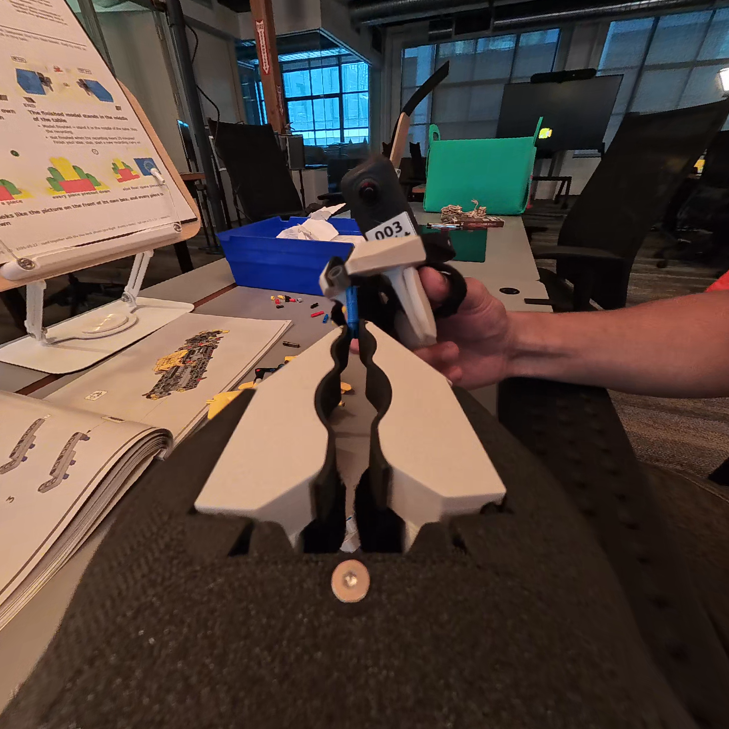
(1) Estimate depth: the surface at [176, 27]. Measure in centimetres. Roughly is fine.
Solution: 60cm.
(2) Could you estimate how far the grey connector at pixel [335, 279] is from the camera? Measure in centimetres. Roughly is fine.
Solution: 14cm.
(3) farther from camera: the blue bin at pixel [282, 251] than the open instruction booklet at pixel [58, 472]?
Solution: Yes.
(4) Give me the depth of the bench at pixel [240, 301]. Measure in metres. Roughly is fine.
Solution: 0.58m.
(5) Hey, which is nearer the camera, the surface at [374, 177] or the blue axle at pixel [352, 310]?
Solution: The blue axle at pixel [352, 310].
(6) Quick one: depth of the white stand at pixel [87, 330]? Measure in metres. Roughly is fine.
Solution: 0.47m.
